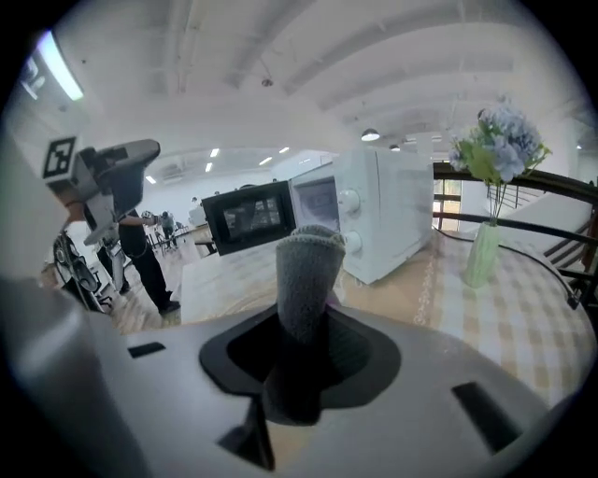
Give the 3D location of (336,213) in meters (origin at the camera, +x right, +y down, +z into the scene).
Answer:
(0.179, -0.107, 0.670)

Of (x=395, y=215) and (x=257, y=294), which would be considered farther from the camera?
(x=257, y=294)

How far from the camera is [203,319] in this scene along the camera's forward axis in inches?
9.33

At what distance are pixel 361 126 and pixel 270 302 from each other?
6.713 m

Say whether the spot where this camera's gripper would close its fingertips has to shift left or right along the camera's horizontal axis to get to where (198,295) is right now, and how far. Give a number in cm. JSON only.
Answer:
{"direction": "left", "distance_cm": 27.1}

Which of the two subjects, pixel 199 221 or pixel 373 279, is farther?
pixel 199 221

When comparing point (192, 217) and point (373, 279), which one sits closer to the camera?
point (373, 279)

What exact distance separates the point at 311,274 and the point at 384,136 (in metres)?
7.651

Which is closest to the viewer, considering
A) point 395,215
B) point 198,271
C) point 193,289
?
point 395,215

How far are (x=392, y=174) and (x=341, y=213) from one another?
0.121 meters

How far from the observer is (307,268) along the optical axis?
75 mm

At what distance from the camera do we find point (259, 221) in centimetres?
57.5

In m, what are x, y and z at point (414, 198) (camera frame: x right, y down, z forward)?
(0.255, -0.082, 0.259)

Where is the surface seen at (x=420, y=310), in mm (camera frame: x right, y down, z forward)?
(196, 123, 173)

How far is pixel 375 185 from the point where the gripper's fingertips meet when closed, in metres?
0.205

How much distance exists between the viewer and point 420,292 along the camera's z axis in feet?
0.673

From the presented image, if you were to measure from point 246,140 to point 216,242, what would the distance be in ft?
11.604

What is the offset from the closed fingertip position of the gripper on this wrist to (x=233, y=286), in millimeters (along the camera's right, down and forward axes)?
(-174, 85, 240)

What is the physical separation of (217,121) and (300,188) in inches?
138.01

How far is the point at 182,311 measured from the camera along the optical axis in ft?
0.856

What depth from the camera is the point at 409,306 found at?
0.615ft

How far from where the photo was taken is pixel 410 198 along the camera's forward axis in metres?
0.251

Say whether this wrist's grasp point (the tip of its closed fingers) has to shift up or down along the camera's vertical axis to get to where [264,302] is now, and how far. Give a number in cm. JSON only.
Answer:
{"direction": "down", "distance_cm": 8.9}

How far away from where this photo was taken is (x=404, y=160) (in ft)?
0.726

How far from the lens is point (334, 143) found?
14.978 feet

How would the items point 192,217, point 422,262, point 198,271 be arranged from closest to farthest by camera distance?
1. point 422,262
2. point 198,271
3. point 192,217

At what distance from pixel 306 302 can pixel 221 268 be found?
1.562 feet
